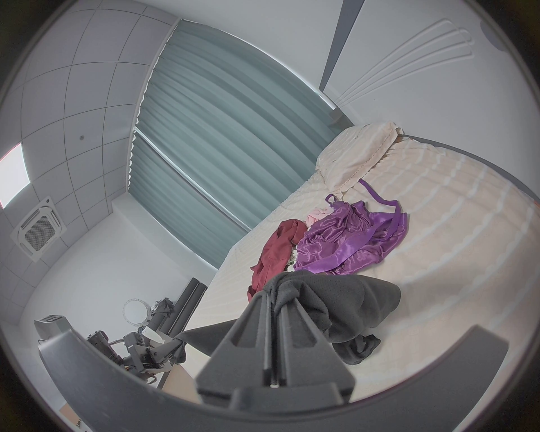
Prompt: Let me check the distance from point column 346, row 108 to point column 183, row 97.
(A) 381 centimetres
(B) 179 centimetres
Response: B

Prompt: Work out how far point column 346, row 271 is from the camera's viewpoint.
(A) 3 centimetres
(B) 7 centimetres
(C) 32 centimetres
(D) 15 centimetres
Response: C

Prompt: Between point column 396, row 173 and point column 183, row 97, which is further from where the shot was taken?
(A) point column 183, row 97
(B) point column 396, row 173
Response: A

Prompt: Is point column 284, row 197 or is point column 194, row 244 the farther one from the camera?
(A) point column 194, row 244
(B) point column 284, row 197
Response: A

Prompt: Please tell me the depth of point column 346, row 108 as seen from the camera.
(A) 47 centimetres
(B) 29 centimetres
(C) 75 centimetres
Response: C

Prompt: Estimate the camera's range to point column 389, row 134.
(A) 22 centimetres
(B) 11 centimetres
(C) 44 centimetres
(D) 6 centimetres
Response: C

